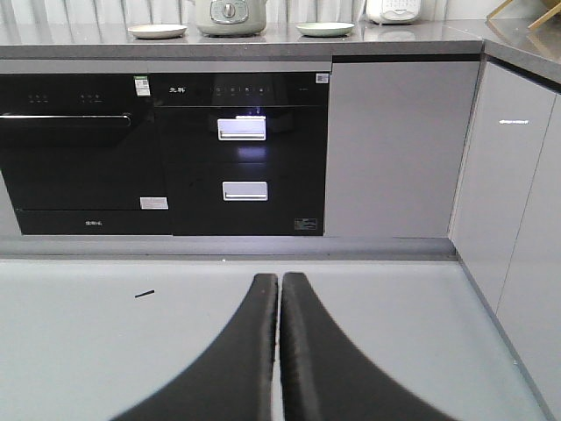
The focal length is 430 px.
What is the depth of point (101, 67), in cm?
139.7
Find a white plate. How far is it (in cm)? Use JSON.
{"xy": [336, 28], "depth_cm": 140.8}
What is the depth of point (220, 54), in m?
1.363
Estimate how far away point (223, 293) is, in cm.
153.5
